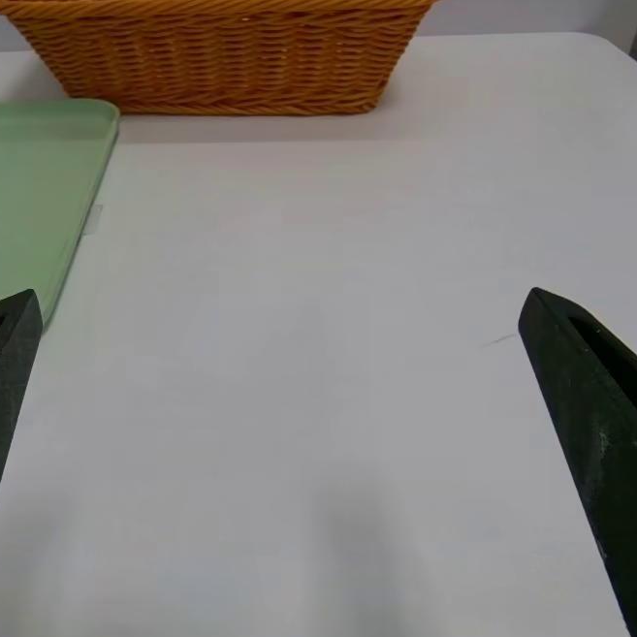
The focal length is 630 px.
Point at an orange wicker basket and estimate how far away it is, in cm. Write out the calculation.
Location: (161, 47)
Edge pixels: (34, 48), (403, 48)
Size in the image = 403 − 34 = 369 px
Actual size ≈ 24.0 cm
Distance from the camera = focal length × actual size ÷ size in the image = 630 × 24.0 ÷ 369 = 41.0 cm
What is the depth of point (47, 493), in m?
0.218
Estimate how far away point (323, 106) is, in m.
0.436
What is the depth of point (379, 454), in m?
0.224
